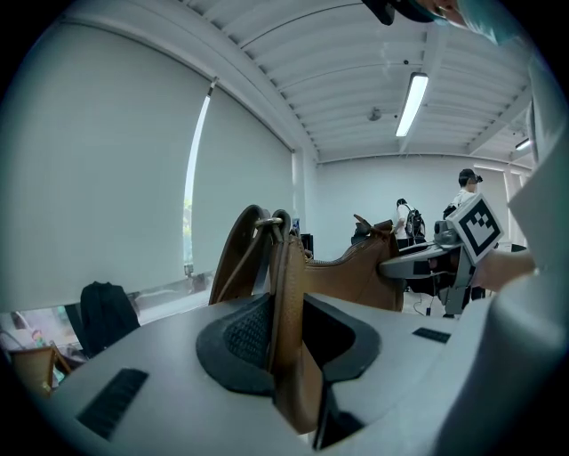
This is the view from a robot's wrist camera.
[request] Is pixel 290,323 or is pixel 290,165 the farther one from the camera?
[reply] pixel 290,165
[request] depth of pixel 237,156
[reply] 1.3 meters
[request] How far is it from pixel 217,124 over to pixel 321,199?
[reply] 2.7 meters
[request] Distance to pixel 321,199 exceeds distance to pixel 233,187 by how much?
[reply] 1.9 meters
